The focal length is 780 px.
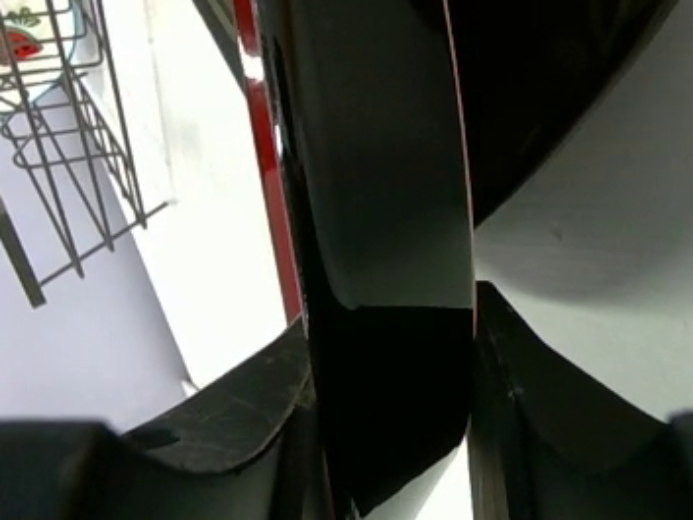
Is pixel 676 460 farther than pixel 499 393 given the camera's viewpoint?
No

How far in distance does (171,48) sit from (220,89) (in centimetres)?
6.5

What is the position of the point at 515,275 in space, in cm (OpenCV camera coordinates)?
(4.8, 0.4, 21.9)

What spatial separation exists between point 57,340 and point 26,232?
12.0cm

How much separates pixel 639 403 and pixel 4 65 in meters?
0.566

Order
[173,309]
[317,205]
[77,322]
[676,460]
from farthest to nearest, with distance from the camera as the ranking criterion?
[77,322], [173,309], [317,205], [676,460]

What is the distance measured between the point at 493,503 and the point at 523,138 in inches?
3.67

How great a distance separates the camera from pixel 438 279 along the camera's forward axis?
0.112 m

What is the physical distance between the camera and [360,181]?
0.327 feet

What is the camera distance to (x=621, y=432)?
2.87 inches

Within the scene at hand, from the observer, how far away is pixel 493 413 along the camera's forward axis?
9.8 centimetres

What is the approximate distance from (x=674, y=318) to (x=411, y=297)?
0.087 metres

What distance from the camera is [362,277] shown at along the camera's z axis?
105 mm

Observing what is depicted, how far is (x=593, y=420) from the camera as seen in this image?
7.8 centimetres

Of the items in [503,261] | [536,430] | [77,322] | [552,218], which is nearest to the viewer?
[536,430]

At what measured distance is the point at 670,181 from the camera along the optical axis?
0.501 feet

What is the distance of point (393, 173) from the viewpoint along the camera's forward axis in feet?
0.335

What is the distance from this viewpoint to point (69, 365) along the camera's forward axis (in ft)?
2.847

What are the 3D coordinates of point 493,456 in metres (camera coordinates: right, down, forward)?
(0.018, 0.024, 0.095)

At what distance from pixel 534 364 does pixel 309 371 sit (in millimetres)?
28

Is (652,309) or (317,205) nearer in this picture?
(317,205)

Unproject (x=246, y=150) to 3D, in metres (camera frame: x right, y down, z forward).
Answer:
(-0.049, -0.055, 0.388)

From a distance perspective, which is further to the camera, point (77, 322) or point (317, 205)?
point (77, 322)
